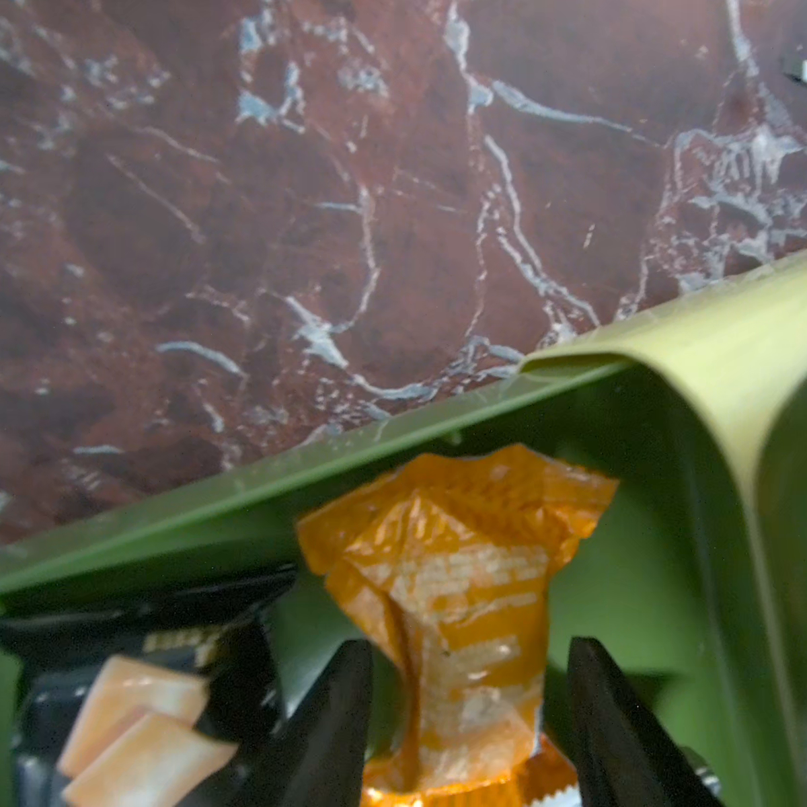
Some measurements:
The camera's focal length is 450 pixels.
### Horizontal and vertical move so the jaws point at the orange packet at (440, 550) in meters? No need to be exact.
Needs 0.01 m to the left and 0.02 m up to point at the orange packet at (440, 550).

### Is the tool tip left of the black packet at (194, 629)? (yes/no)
no

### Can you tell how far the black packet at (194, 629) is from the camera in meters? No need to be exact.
Approximately 0.09 m.

